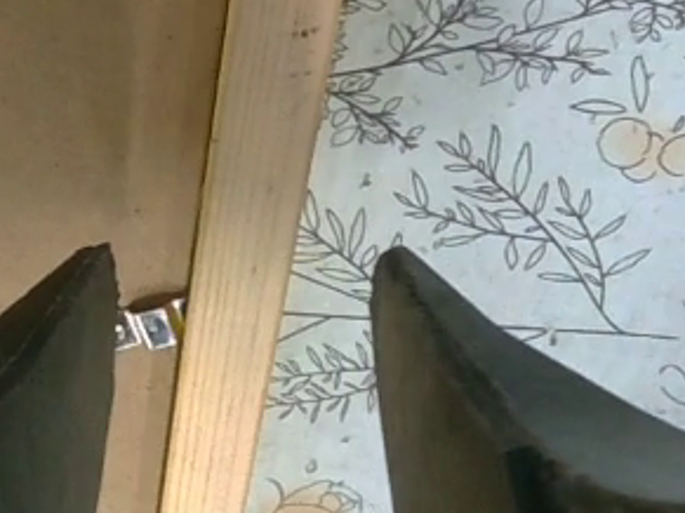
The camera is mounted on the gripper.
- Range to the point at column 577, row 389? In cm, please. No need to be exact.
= 10
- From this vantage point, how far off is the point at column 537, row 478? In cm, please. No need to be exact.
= 7
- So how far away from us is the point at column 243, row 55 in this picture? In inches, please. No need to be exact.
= 6
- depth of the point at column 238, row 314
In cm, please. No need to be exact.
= 17
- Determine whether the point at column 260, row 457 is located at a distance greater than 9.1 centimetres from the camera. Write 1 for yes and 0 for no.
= 1
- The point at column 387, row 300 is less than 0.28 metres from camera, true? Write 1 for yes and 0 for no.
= 1
